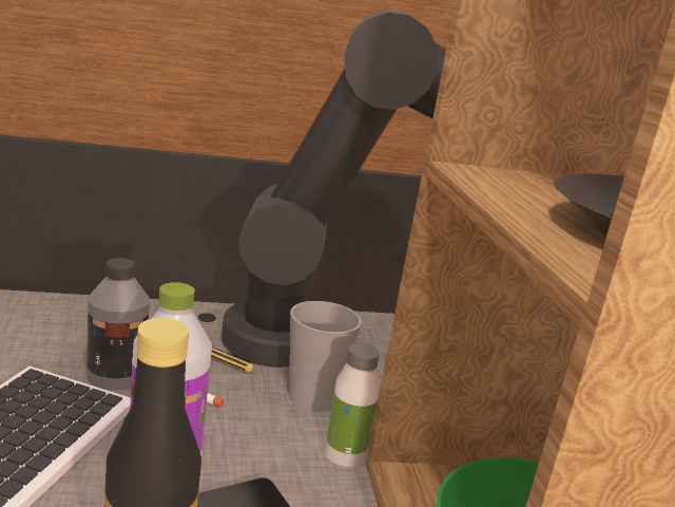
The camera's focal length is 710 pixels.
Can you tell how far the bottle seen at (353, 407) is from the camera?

0.674 meters.

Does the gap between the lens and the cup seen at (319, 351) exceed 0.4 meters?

Yes.

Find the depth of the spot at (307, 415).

0.770 meters.

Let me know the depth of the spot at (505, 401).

0.688 meters.

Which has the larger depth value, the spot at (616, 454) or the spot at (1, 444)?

The spot at (1, 444).

